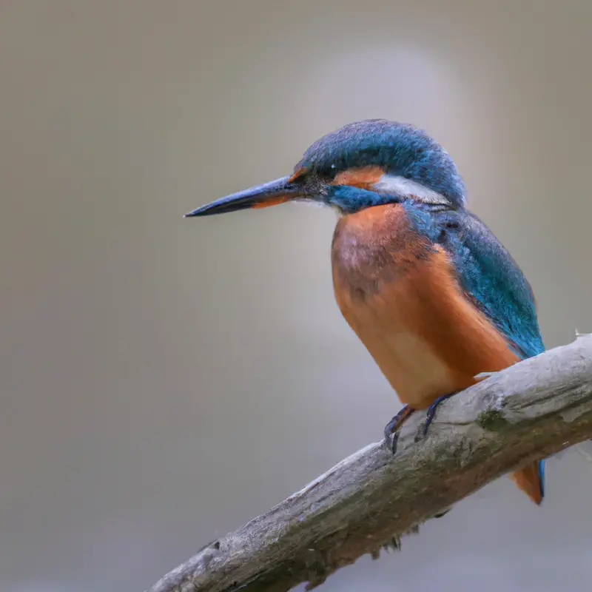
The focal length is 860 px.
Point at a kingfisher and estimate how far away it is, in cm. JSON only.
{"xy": [413, 267], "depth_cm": 26.1}
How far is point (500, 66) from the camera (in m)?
0.361
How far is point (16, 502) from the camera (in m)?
0.376
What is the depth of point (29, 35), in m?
0.385
